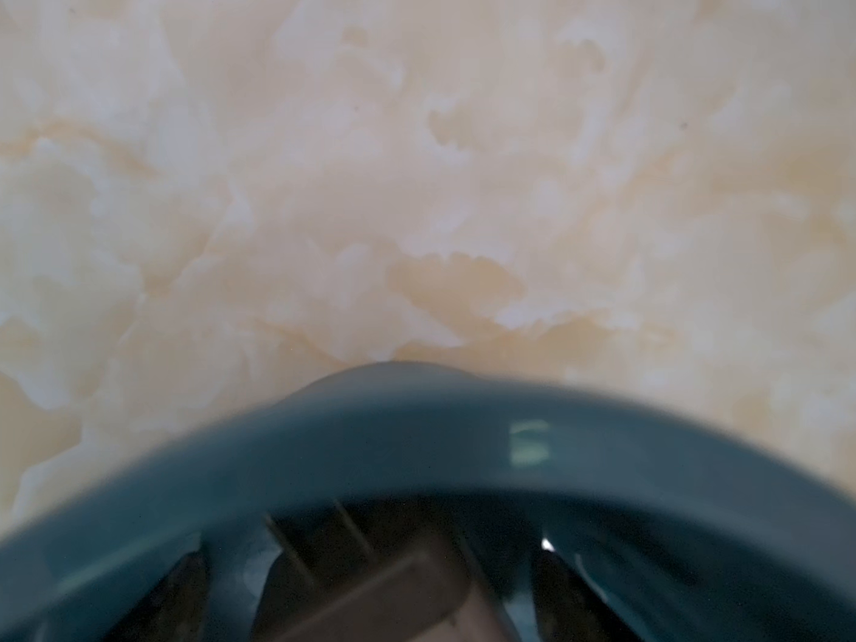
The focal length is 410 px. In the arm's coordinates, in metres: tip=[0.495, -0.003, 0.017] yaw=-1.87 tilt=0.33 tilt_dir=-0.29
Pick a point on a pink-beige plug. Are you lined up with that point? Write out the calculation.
Pink-beige plug: at (386, 631)
Going straight down, the gripper lands at: (375, 590)
Gap right in the image ≈ 0.002 m
Gap up in the image ≈ 0.012 m, after correcting for the viewing angle (in raw pixels, the point is below the landing spot)
Image right, in the arm's axes = (cos(yaw), sin(yaw)) = (cos(-1.87), sin(-1.87)) = (-0.295, -0.956)
Image up, in the arm's axes = (-sin(yaw), cos(yaw)) = (0.956, -0.295)
Move = gap right × image right + gap up × image up = 0.002 × (-0.295, -0.956) + 0.012 × (0.956, -0.295) = (0.011, -0.005) m
Goal = tip + move = (0.495, -0.003) + (0.011, -0.005) = (0.506, -0.008) m
Distance to move = √(0.011² + (-0.005)²) = 0.012 m
Lined up (within 0.02 m)? 0.012 < 0.02, so yes
